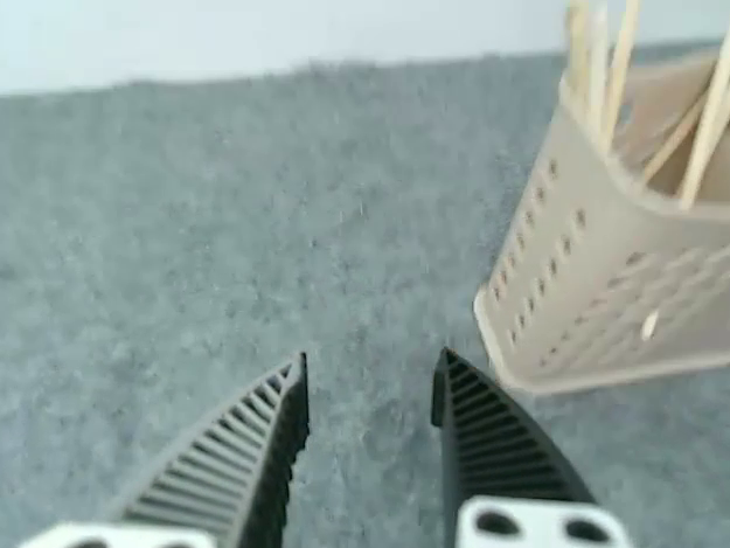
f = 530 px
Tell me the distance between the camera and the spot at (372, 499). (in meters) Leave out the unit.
0.242

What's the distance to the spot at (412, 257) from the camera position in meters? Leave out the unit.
0.311

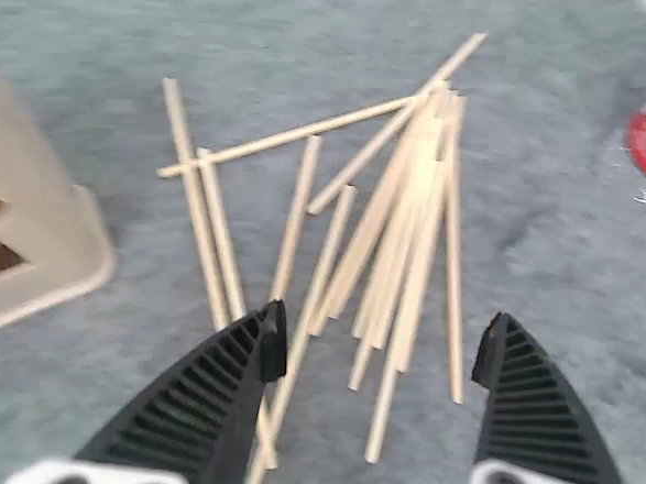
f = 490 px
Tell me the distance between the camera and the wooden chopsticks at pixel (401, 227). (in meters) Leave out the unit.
0.319

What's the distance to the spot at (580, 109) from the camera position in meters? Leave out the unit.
0.375

